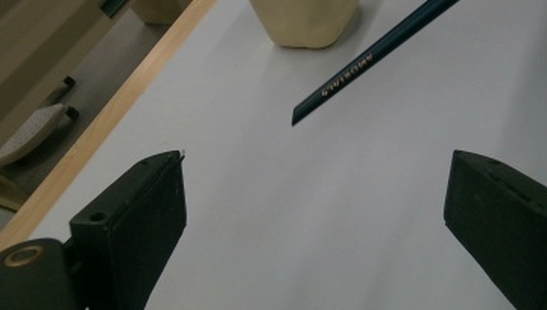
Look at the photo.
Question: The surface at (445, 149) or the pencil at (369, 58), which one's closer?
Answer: Should be the pencil at (369, 58).

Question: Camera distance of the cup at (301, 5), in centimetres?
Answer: That's 27.9 cm.

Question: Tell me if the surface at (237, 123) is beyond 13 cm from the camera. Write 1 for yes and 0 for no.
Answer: 1

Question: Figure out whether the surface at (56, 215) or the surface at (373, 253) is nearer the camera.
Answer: The surface at (373, 253), I think.

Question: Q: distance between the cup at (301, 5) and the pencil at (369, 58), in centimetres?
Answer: Roughly 18.2 cm.

